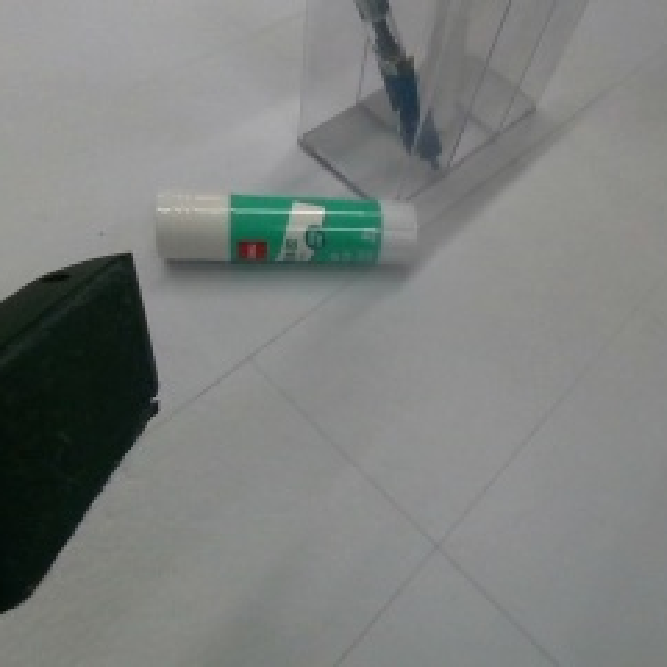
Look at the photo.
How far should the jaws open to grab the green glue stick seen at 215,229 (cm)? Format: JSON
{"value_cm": 2.4}

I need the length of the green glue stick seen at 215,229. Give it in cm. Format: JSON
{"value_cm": 9.4}

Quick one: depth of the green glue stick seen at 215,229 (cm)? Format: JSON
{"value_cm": 21.6}

